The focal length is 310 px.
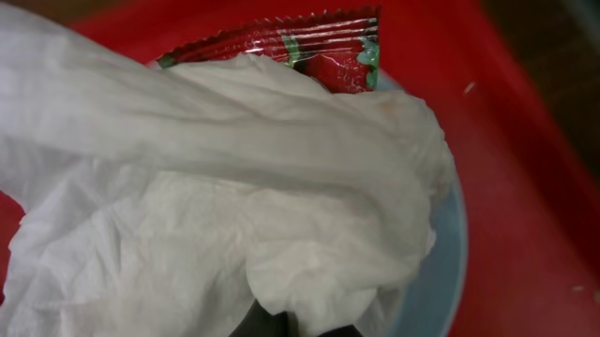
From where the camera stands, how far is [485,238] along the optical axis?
166mm

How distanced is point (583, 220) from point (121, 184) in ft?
0.81

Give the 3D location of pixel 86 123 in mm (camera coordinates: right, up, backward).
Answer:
(-111, 24, -156)

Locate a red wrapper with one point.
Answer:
(310, 47)

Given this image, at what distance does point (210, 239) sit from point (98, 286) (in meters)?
0.07

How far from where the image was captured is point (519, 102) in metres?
0.17

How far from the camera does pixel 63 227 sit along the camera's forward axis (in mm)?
158

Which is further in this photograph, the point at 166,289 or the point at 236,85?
the point at 236,85

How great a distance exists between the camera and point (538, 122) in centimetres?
17.1

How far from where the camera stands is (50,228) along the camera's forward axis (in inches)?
6.17

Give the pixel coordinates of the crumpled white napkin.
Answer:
(234, 197)

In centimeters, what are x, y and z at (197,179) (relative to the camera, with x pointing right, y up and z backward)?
(-5.1, -0.5, -14.9)

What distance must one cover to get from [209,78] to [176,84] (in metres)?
0.02

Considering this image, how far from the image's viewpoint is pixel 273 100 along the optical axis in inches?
6.25

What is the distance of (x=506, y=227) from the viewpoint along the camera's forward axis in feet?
0.55

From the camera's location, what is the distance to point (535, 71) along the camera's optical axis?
0.19 meters

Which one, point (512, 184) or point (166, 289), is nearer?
point (166, 289)

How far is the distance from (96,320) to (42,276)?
3.7 cm
